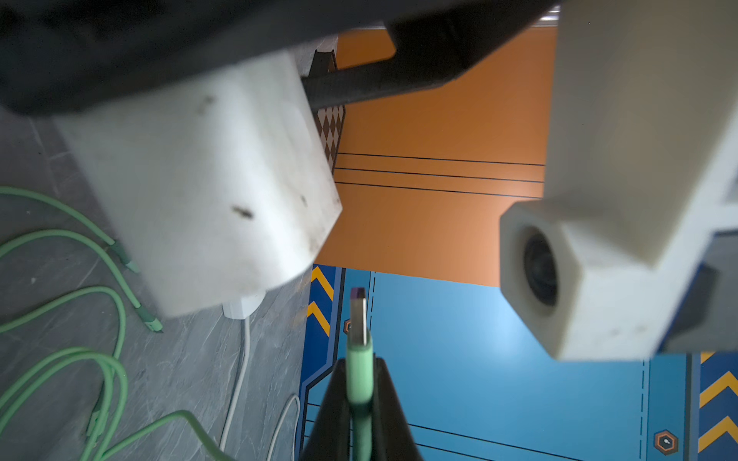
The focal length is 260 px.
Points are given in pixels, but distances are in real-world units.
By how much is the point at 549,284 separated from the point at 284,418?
60.5 centimetres

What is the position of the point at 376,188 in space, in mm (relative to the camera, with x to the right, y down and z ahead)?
(39, -88, 657)

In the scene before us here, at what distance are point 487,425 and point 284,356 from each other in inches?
19.24

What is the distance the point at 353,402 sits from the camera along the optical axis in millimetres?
73

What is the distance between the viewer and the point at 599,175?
0.200 feet

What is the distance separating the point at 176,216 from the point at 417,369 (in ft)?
2.251

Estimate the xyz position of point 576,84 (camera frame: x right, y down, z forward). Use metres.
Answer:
(0.056, -0.034, 0.067)

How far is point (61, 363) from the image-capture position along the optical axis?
0.160m

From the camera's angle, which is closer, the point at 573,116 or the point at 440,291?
the point at 573,116

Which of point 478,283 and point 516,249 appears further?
point 478,283

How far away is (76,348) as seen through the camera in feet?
0.554

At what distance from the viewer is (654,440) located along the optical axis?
555 millimetres

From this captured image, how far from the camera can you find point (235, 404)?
34.5 centimetres

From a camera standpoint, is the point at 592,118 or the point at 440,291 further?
the point at 440,291

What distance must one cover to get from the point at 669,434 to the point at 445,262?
1.863 ft

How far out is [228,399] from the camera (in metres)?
0.340

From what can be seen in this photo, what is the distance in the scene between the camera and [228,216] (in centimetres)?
4.1
